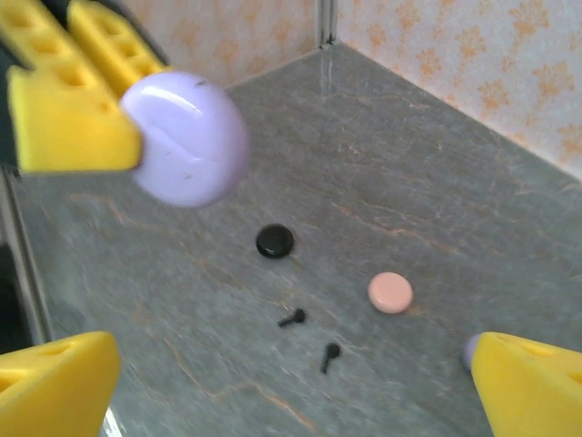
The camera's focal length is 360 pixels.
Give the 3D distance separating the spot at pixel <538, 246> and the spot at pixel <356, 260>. roughly 0.236 metres
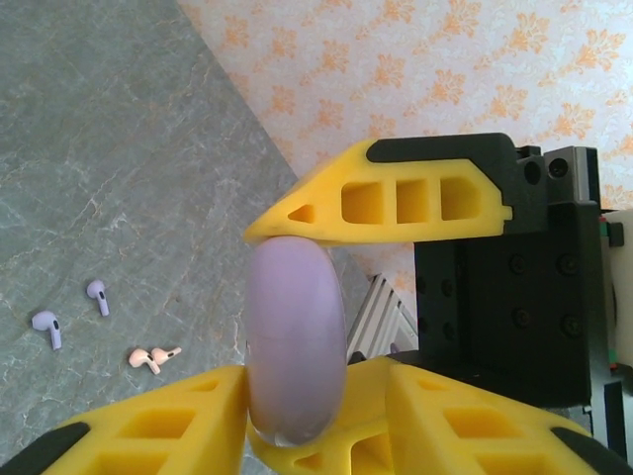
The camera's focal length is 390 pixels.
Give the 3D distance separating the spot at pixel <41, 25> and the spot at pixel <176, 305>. roughly 0.345 metres
